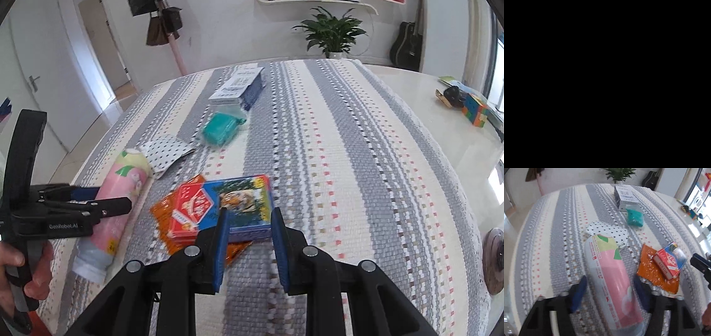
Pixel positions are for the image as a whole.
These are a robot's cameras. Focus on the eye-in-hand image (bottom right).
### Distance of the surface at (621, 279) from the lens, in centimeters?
The range from the camera to the surface at (621, 279) is 9.3 centimeters.

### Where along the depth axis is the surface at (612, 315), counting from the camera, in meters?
In camera coordinates, the surface at (612, 315) has a depth of 0.078 meters.

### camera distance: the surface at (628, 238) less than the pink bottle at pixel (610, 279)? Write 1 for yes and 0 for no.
0

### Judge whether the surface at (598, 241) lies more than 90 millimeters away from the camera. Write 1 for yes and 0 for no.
1

